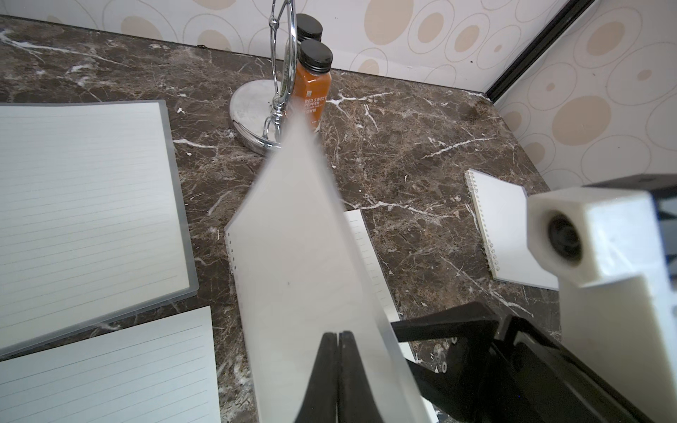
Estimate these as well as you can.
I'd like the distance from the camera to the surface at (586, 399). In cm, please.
8.8 cm
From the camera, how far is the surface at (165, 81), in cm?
36.1 cm
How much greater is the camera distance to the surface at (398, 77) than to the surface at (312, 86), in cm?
31.3 cm
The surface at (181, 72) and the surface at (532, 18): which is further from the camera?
the surface at (532, 18)
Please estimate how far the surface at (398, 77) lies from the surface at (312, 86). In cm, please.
40.8 cm
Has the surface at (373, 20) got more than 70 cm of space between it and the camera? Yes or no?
no
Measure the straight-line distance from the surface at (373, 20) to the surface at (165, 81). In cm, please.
40.8 cm
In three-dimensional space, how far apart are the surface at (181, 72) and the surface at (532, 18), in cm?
77.2 cm
